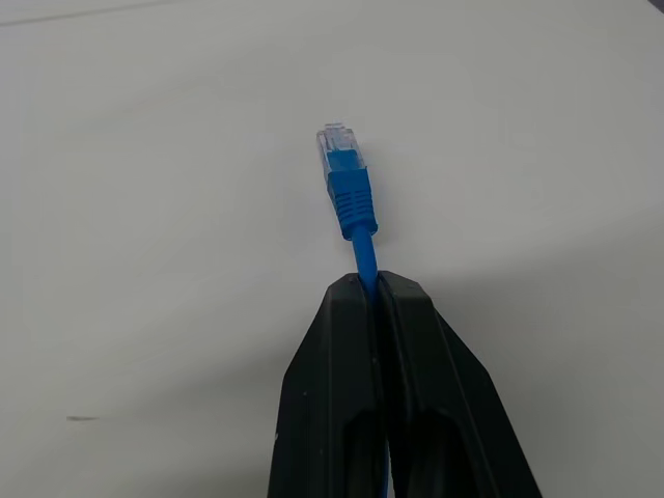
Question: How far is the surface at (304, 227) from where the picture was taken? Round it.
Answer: Approximately 13 cm.

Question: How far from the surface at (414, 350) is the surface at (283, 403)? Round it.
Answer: The distance is about 2 cm.

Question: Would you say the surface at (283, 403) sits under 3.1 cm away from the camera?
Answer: No.

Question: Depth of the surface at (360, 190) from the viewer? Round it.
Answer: 11 cm from the camera.

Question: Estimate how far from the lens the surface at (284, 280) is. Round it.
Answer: I'd estimate 12 cm.

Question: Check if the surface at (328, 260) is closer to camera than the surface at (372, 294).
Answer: No.

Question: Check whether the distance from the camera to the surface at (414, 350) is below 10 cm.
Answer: Yes.

